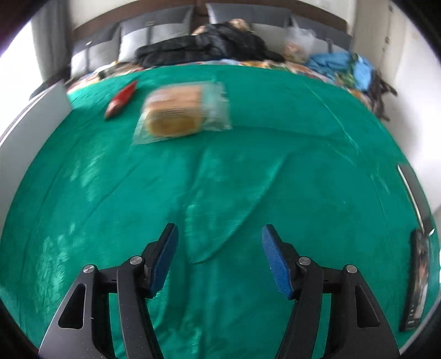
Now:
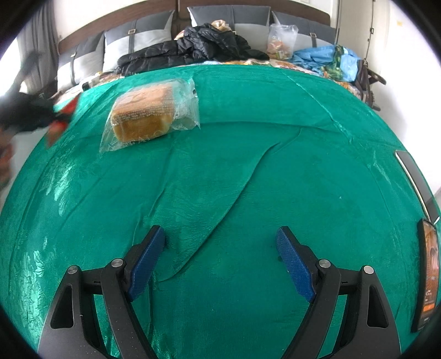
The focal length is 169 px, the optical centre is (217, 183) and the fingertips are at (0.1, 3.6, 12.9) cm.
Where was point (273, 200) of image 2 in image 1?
[288, 201]
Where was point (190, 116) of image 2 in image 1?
[221, 119]
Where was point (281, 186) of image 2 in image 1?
[296, 189]
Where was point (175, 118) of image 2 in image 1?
[207, 120]
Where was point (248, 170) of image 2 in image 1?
[269, 173]
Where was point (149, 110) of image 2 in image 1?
[183, 110]
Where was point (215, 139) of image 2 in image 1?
[240, 141]
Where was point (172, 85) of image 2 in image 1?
[204, 88]
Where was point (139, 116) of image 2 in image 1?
[174, 115]
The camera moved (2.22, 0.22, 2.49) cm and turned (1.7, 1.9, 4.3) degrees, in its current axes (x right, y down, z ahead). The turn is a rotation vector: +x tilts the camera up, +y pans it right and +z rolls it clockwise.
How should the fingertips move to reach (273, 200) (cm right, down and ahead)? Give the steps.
In image 1: (288, 201)
Lens distortion: too large to triangulate
Depth by eye ≈ 14.0 cm
Right of the camera ≈ 4.8 cm
Down from the camera ≈ 1.5 cm
Offset = (right, down, depth) − fingertips = (4.8, 1.5, 14.0) − (0.1, 3.6, 12.9) = (4.7, -2.1, 1.1) cm
Would the fingertips close on that exact spot? no
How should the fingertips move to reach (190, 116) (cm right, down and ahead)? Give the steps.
In image 1: (221, 119)
Lens distortion: too large to triangulate
Depth by eye ≈ 17.1 cm
Right of the camera ≈ -2.9 cm
Down from the camera ≈ -7.2 cm
Offset = (right, down, depth) − fingertips = (-2.9, -7.2, 17.1) − (0.1, 3.6, 12.9) = (-3.0, -10.8, 4.2) cm
Would the fingertips close on that exact spot? no
